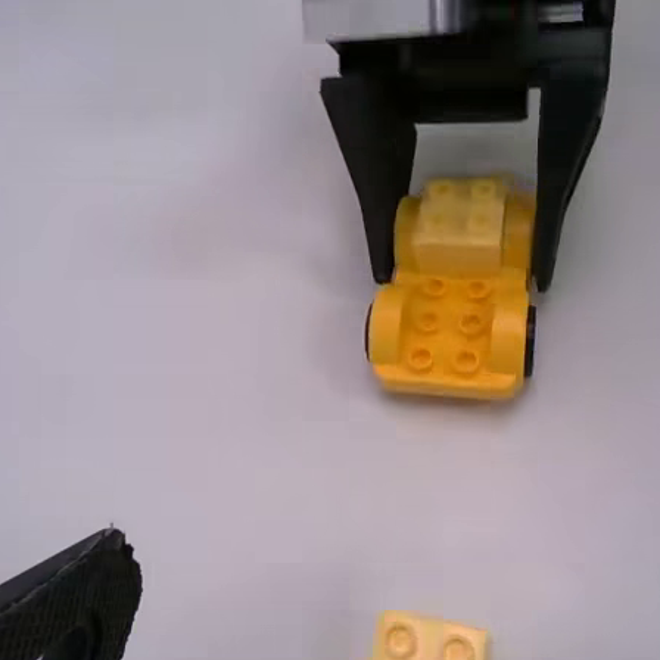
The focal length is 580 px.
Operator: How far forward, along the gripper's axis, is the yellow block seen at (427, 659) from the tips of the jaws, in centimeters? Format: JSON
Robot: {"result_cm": 3.8}
